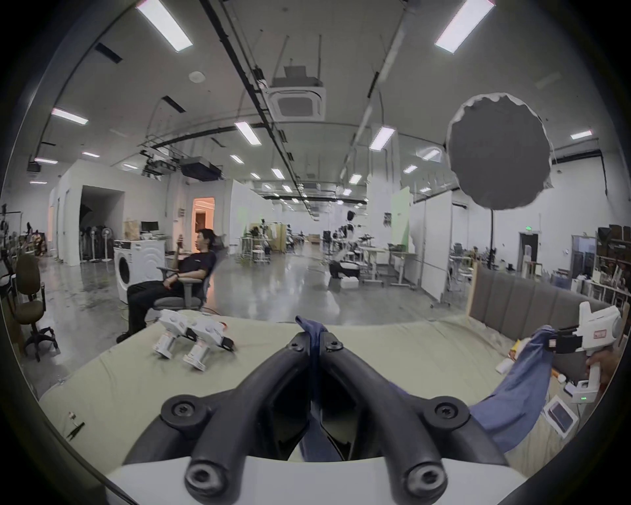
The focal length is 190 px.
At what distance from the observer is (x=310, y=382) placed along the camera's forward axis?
0.272 feet

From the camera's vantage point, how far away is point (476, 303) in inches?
36.45

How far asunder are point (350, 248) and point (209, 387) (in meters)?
4.01

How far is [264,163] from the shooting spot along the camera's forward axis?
276.04 inches

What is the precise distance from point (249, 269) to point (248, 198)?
11.153 feet

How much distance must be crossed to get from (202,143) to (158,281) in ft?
22.27

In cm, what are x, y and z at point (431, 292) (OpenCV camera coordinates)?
(201.6, 69.0, 281.7)

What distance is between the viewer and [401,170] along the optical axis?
6.35 meters

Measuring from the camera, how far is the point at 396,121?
183.85 inches

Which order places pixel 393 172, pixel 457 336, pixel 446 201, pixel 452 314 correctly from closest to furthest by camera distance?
pixel 457 336 < pixel 452 314 < pixel 446 201 < pixel 393 172

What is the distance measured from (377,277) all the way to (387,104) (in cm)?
483.8

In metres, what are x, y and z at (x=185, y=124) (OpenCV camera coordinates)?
(-4.262, -4.224, 4.128)

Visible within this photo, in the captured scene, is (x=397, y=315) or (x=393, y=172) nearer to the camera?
(x=397, y=315)

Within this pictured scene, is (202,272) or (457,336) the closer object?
(457,336)

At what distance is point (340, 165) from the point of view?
24.540 feet

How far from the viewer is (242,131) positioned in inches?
141.48

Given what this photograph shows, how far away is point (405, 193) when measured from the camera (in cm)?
367.6

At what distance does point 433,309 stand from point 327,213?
5686 millimetres

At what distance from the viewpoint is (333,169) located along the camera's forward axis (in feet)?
24.98

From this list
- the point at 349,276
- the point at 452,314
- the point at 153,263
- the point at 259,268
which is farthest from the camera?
the point at 259,268

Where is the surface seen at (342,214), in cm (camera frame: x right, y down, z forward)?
(102.0, -149.8, 709.8)

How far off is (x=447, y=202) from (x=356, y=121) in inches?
178.22

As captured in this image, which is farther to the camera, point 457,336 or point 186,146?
point 186,146
